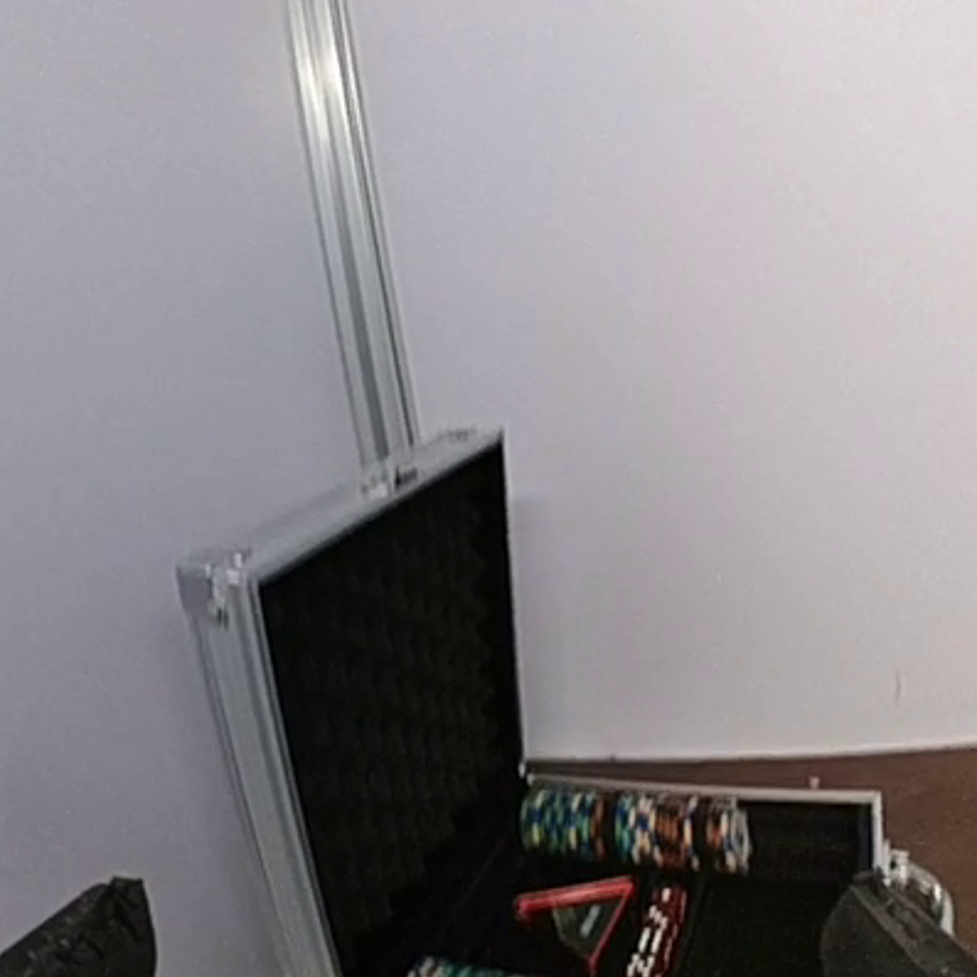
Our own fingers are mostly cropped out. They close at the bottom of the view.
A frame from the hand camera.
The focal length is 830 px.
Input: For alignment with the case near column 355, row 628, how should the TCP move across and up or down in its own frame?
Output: It's 2.0 inches left and 3.2 inches down in the gripper's frame.
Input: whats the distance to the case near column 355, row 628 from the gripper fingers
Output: 8.6 inches away.
